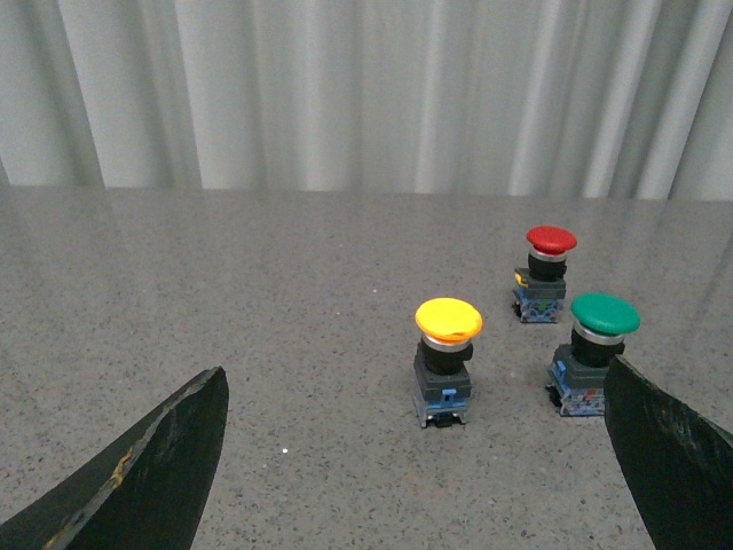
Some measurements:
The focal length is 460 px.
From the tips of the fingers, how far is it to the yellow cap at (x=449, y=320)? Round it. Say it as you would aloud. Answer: Sixteen centimetres
